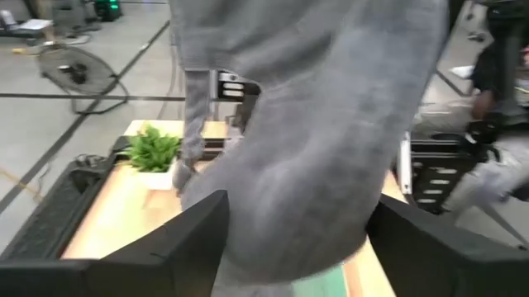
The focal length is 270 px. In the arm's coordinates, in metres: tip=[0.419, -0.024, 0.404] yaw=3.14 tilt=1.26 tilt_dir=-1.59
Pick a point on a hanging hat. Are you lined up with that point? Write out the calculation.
Hanging hat: pixel (314, 131)
Where the gripper would land if lowered vertically: (291, 197)
Error right in the picture ≈ 0.005 m
Error up in the picture ≈ 0.000 m
Picture right, in the arm's axes = (cos(yaw), sin(yaw)) = (cos(3.14), sin(3.14)) = (-1.000, 0.002)
Picture up, in the arm's axes = (-sin(yaw), cos(yaw)) = (-0.002, -1.000)
Move = error right · picture right + error up · picture up = 0.005 · (-1.000, 0.002) + 0.000 · (-0.002, -1.000) = (-0.005, 0.000) m
Goal = tip + move = (0.419, -0.024) + (-0.005, 0.000) = (0.414, -0.024) m
Length of the move = √((-0.005)² + 0.000²) = 0.005 m
Lined up (within 0.02 m)? 0.005 < 0.02, so yes
